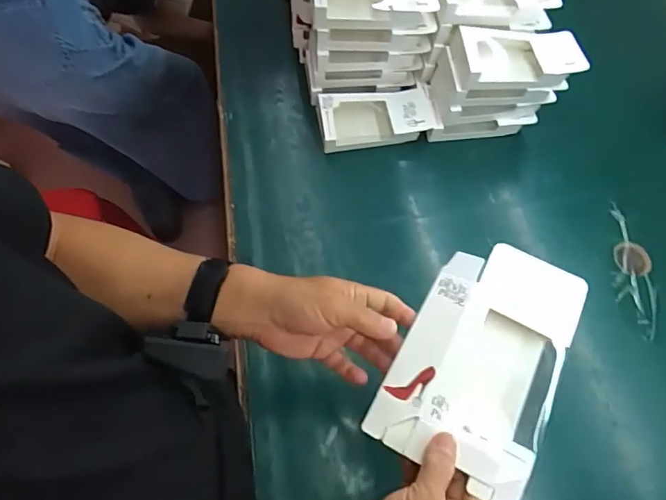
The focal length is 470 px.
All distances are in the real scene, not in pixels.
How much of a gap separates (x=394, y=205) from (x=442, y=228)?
8.6 cm

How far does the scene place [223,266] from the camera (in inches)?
17.16

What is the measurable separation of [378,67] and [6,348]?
672 mm

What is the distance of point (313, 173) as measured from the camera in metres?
0.787

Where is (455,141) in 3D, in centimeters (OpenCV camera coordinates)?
(22.3, -19.8, 81.4)

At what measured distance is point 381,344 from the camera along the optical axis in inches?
17.38

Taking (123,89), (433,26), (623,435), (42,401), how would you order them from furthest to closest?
(123,89) > (433,26) > (623,435) > (42,401)

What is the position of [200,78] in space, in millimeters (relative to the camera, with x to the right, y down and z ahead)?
(-323, -428, 1152)

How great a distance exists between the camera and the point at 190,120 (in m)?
1.137

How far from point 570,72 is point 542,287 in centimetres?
43.7

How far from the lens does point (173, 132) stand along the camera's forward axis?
1111mm

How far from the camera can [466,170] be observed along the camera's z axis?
77.7 cm

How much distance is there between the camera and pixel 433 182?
2.540 feet

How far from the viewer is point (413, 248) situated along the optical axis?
2.322 ft

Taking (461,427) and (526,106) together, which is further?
(526,106)

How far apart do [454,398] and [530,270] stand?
0.145 m

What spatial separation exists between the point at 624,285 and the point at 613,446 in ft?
0.762

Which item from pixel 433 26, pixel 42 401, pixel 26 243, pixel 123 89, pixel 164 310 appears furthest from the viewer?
pixel 123 89

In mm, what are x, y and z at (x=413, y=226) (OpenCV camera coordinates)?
(130, -39, 727)

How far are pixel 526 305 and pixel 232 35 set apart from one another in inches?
52.19

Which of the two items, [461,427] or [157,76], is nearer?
[461,427]

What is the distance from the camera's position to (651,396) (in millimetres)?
623

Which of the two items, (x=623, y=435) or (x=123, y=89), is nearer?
(x=623, y=435)
